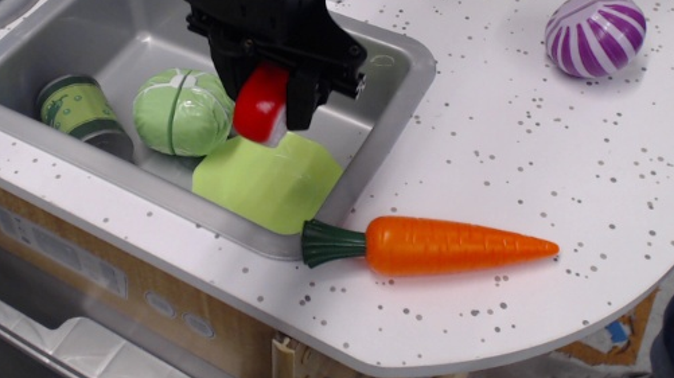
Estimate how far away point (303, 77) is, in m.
0.402
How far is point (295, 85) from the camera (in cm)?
40.9
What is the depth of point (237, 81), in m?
0.443
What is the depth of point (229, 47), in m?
0.418
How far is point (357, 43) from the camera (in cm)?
39.4
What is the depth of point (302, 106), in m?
0.420
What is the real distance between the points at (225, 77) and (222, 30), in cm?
2.9
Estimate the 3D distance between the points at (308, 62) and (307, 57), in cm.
0.3
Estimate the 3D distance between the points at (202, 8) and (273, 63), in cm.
4.6
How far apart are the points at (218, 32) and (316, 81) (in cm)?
5.9
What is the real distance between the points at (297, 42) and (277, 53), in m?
0.023
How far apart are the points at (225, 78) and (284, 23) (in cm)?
6.7
